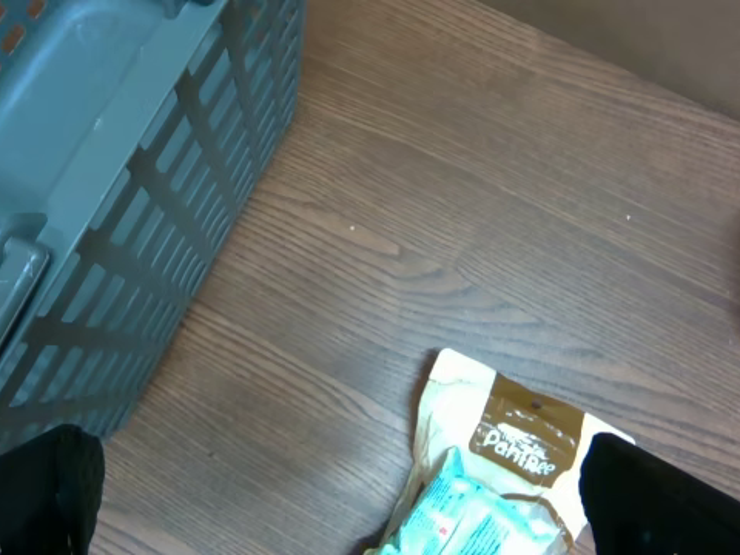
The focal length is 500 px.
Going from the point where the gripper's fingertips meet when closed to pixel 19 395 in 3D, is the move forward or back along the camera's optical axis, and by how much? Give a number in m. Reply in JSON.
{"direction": "forward", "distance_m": 0.086}

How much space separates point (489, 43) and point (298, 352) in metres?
0.334

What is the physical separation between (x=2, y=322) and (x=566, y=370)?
1.274 ft

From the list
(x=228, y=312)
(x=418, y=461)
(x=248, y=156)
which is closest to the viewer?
(x=248, y=156)

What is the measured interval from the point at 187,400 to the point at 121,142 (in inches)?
10.59

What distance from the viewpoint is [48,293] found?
6.44 inches

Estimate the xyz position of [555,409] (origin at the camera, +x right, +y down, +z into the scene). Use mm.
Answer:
(134, 96, 372)

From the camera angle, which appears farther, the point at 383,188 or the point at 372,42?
the point at 372,42

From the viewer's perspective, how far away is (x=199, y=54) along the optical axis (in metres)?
0.188

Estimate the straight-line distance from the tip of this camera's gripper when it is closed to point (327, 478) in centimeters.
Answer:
31.4

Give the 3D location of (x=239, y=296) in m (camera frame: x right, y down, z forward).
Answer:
(-0.108, 0.016, 0.407)

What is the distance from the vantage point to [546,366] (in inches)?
16.35

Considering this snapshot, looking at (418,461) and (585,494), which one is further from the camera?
(418,461)

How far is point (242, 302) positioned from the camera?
0.406m

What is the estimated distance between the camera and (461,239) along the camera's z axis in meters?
0.432

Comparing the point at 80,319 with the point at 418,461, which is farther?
the point at 418,461

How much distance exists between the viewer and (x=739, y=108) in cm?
46.7

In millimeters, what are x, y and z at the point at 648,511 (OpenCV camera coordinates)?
(42, 36, 79)

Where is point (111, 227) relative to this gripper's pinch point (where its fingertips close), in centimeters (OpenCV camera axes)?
(-9.2, -5.3, 9.1)

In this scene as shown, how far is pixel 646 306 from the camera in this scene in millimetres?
433

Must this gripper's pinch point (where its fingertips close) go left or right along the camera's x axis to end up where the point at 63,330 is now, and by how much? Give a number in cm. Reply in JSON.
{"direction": "left", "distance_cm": 11.3}

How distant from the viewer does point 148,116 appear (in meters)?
0.170

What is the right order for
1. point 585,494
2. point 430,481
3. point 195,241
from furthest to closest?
point 430,481
point 195,241
point 585,494

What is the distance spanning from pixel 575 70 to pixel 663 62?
73 mm

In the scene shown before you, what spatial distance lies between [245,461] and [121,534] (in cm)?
10.7

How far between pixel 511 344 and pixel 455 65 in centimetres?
25.8

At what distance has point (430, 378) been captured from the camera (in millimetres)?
377
